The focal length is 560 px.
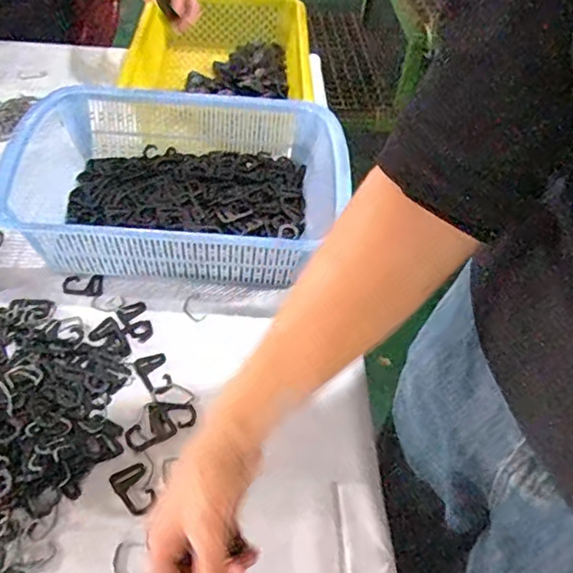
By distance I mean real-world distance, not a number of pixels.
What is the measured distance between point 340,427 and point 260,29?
72.4 cm

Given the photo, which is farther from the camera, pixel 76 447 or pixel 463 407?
pixel 76 447

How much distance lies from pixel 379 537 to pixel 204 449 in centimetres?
20.8

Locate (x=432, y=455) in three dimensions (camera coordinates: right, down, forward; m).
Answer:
(0.119, 0.139, 0.472)

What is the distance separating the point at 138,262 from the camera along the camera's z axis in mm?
578

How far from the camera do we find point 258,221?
0.64m

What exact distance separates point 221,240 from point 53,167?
26.5cm

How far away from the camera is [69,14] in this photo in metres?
0.99

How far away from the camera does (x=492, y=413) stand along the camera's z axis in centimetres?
37.4

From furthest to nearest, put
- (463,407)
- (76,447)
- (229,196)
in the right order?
(229,196), (76,447), (463,407)

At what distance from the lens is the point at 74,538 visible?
434 millimetres

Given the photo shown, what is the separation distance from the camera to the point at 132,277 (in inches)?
23.65

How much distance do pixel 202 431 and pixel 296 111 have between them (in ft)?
1.54

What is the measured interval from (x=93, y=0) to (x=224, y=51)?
11.33 inches

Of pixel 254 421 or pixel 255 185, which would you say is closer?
pixel 254 421

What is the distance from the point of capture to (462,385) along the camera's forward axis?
1.333 feet

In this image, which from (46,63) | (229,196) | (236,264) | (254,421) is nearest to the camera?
(254,421)

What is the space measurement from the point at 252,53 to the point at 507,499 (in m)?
0.80

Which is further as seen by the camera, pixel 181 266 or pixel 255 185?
pixel 255 185

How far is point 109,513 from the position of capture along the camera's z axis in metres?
0.45

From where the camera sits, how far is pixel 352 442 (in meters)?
0.51

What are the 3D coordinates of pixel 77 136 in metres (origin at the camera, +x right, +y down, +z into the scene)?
(-0.256, -0.184, 0.673)

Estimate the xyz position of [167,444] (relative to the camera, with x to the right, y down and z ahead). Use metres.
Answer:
(-0.105, 0.138, 0.491)
